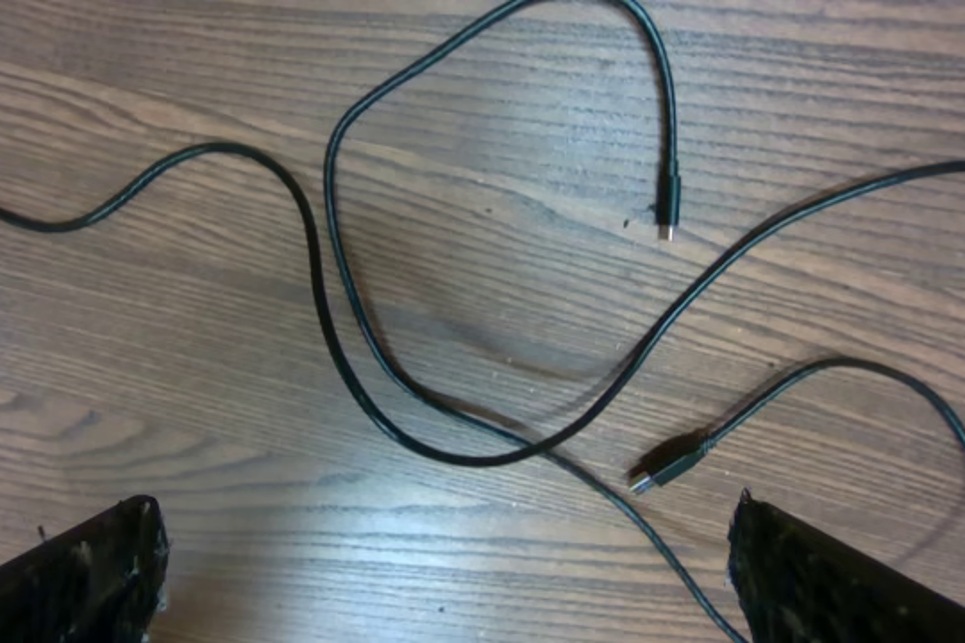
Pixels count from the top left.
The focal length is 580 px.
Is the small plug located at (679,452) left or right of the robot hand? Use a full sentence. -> With respect to the fingers, the small plug located at (679,452) is located on the right.
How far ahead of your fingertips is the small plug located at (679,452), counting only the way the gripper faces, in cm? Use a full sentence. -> The forward distance from the fingertips along the gripper's pointing direction to the small plug located at (679,452) is 16.5 cm.
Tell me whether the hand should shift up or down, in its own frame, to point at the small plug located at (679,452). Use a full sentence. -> To aim directly at the small plug located at (679,452), the end effector must shift, in its own frame, down.
